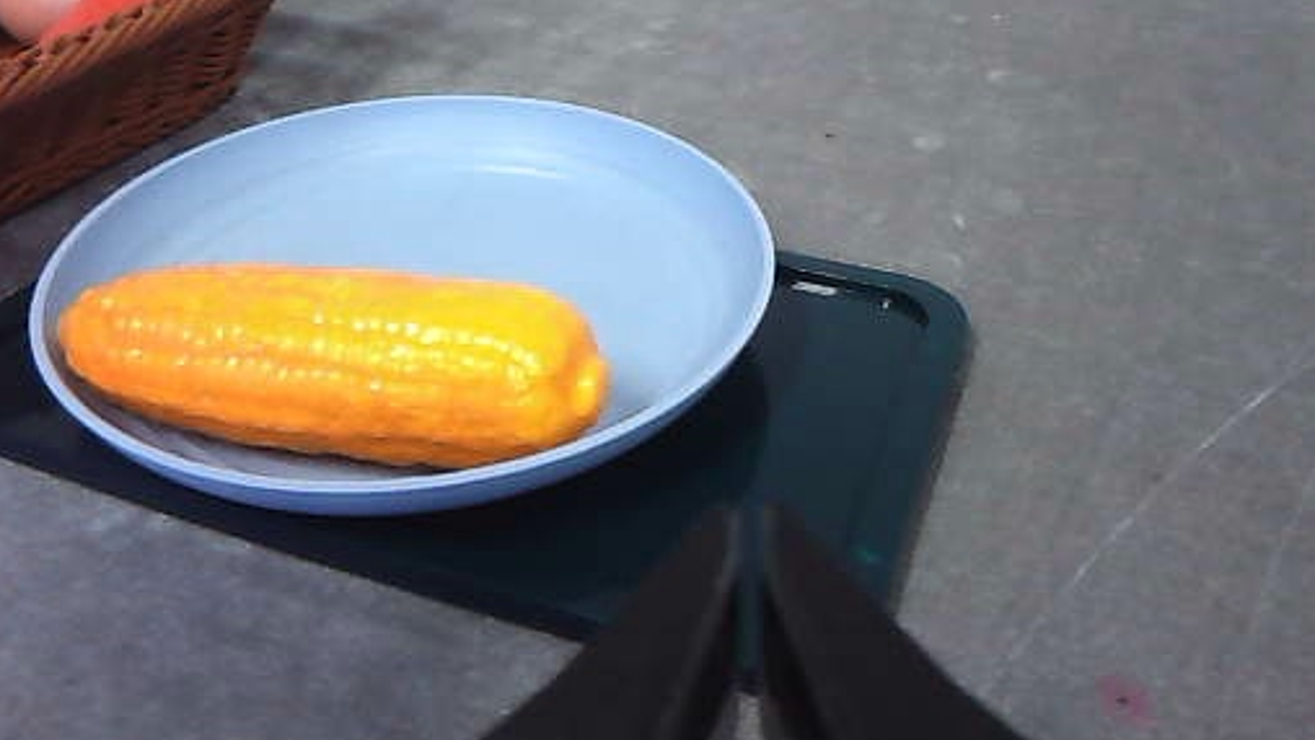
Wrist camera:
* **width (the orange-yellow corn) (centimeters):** 4.4
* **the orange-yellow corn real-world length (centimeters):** 13.4
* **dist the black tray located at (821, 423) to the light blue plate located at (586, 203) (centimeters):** 12.8
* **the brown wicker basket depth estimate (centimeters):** 35.8
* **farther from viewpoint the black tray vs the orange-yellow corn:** black tray
